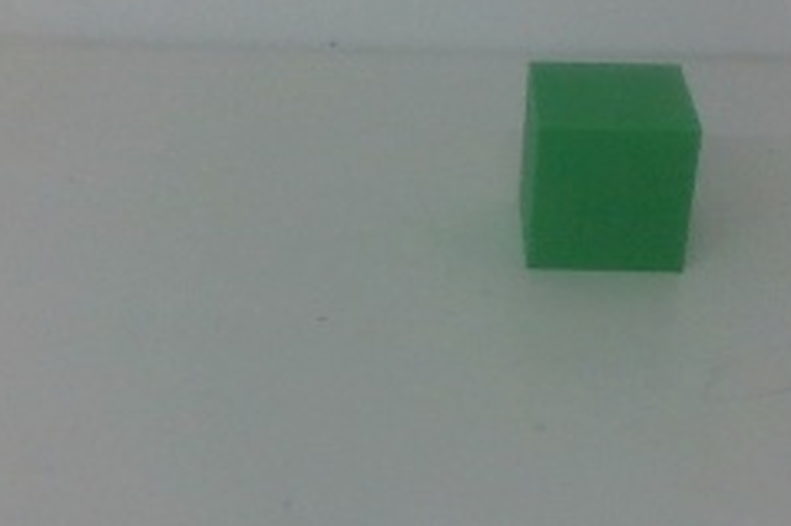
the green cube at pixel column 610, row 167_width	54 mm
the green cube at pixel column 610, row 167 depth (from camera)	474 mm
